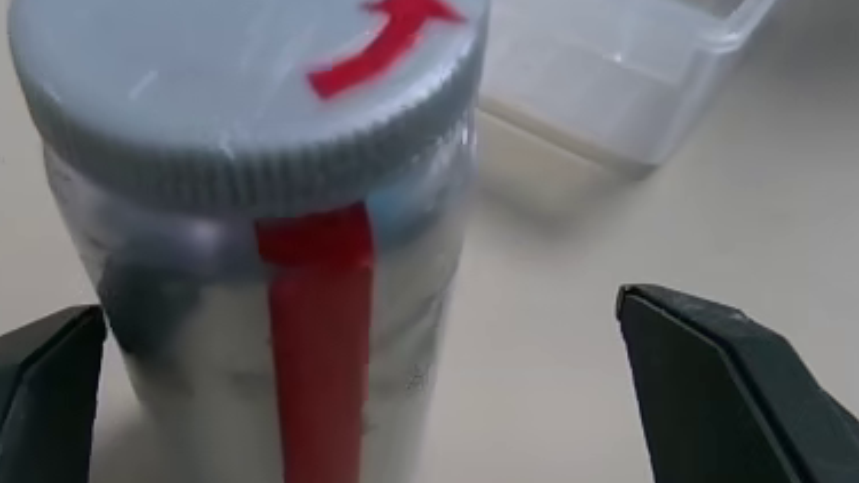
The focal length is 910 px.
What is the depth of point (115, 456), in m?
0.187
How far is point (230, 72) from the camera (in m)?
0.086
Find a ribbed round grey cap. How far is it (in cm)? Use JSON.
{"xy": [246, 37], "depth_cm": 8.9}
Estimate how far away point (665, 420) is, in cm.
11.1
